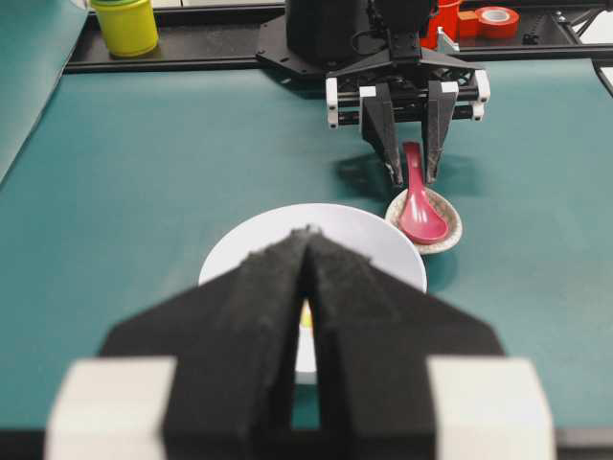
> How far off is point (573, 404) from the yellow cup at (125, 24)? Reply in plain English.
roughly 0.668 meters
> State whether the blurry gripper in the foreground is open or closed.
The foreground gripper looks closed, with its tips together.
> Estimate how far from the lens the yellow cup at (125, 24) is. Reply in plain English.
0.777 meters, roughly.
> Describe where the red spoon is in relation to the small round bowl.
The red spoon is in the small round bowl.
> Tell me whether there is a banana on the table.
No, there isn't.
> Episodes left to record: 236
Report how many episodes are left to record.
236 episodes
